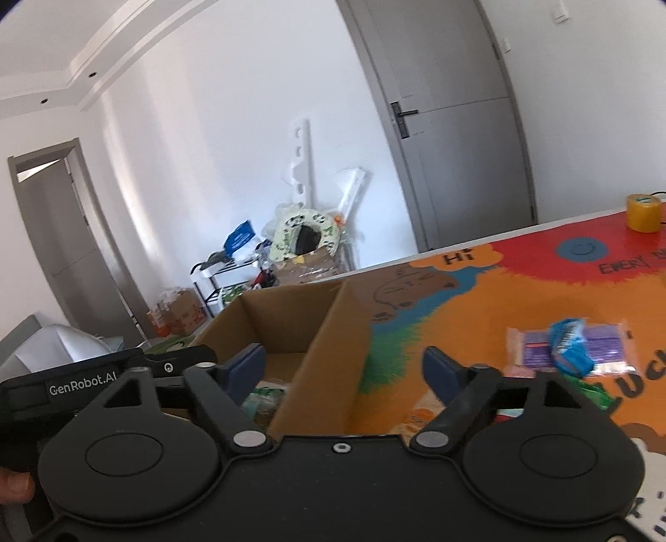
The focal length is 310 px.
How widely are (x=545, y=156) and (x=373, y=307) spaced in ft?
5.164

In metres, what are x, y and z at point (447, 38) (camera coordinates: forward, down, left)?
(1.376, -1.414, -0.623)

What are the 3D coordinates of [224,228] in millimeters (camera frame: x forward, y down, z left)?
(2149, -346, 870)

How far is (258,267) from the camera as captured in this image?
1.867 m

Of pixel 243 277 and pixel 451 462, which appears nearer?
pixel 451 462

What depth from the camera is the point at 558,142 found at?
1.158 m

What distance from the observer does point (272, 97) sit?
1696 millimetres

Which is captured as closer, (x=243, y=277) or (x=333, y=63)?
(x=333, y=63)

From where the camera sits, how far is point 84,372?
96 mm

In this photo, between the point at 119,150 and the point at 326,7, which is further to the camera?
the point at 119,150

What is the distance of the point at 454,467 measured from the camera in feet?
0.157

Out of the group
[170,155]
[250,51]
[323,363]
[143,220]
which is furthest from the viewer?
[143,220]

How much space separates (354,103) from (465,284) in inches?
63.38

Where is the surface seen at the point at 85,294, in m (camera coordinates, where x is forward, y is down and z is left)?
(1.935, 0.163, 2.153)

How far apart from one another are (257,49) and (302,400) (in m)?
2.105

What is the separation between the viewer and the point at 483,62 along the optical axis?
1404 mm

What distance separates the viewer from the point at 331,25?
1.437 meters

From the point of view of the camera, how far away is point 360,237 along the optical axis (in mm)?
2029

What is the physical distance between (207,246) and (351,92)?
1521 millimetres

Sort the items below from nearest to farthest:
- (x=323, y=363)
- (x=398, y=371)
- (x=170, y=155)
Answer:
(x=323, y=363) < (x=398, y=371) < (x=170, y=155)

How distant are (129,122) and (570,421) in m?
2.839

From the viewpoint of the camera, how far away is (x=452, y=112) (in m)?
1.591
